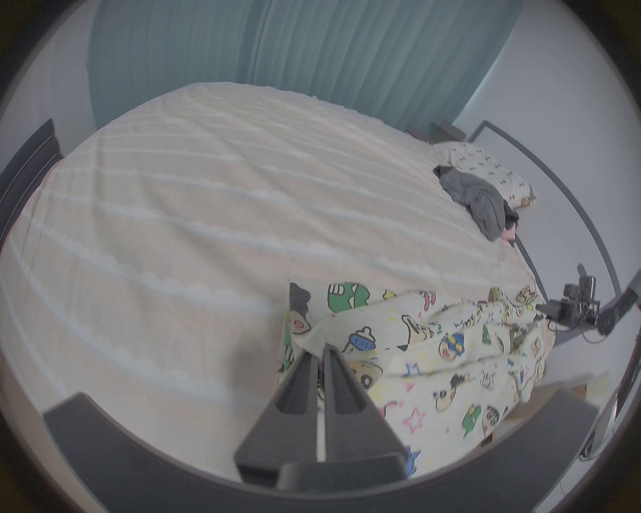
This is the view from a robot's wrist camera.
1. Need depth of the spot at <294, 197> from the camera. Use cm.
24.1 cm
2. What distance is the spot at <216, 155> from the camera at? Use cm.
24.9 cm
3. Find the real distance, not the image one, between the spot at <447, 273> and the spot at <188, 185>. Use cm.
43.5 cm
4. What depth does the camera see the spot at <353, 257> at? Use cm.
21.2 cm
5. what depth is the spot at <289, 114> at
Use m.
0.467 m
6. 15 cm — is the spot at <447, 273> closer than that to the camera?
nope
